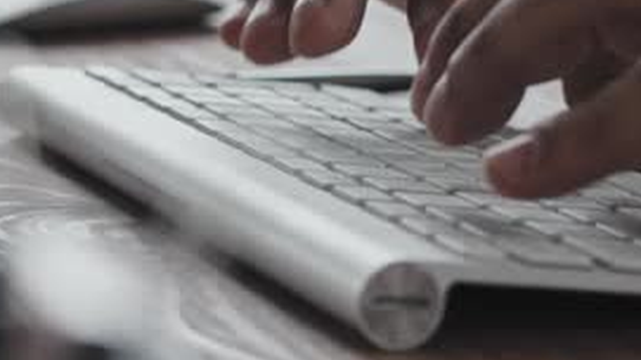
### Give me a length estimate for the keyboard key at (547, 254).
Somewhere around 1.8 centimeters.

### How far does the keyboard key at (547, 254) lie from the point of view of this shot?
About 49.0 centimeters from the camera.

